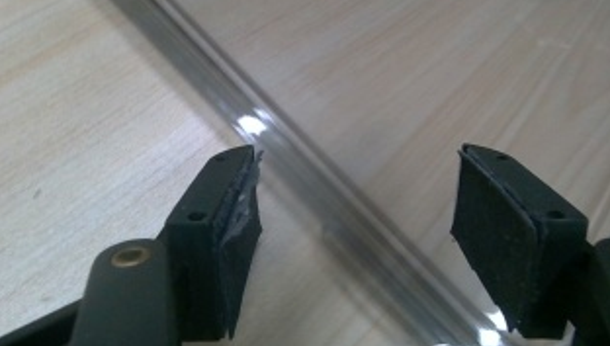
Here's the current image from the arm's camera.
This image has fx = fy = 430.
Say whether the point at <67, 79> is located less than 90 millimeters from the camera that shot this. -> Nope
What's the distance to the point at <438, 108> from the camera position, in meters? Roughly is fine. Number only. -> 0.14
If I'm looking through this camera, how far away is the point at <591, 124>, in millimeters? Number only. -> 160
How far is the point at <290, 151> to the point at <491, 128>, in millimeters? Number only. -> 74
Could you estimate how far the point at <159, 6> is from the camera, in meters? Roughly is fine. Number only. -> 0.13
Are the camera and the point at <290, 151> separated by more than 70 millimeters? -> Yep
